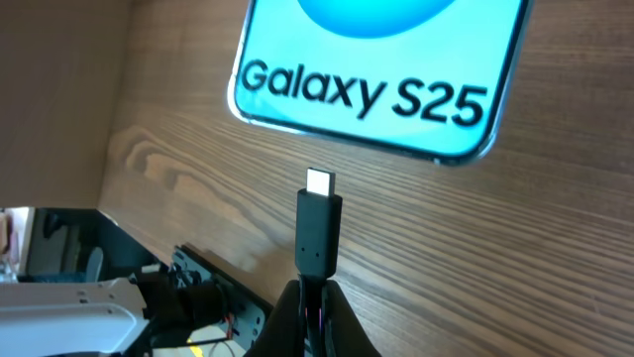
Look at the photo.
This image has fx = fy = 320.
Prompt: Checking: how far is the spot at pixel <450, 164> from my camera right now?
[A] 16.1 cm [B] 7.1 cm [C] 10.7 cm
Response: [B]

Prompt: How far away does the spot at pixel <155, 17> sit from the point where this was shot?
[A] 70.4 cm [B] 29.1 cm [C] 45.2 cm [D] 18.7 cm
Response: [A]

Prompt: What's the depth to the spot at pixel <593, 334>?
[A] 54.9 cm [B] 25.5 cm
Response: [B]

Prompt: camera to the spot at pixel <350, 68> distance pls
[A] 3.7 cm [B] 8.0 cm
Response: [B]

